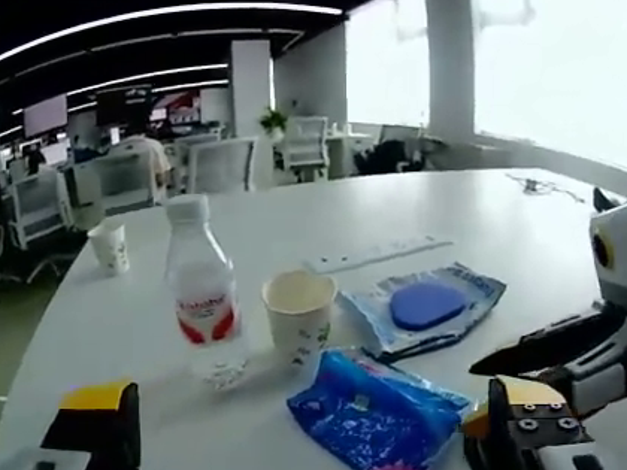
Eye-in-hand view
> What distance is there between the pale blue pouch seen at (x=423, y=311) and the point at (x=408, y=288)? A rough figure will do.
roughly 5 centimeters
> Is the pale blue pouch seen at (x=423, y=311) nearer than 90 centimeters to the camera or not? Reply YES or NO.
YES
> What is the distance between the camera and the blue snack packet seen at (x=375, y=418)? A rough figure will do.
roughly 21 centimeters
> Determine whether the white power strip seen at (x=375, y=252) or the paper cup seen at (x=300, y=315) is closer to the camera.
the paper cup
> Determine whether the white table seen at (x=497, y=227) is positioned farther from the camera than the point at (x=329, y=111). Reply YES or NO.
NO
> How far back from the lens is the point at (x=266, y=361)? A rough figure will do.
roughly 30 centimeters
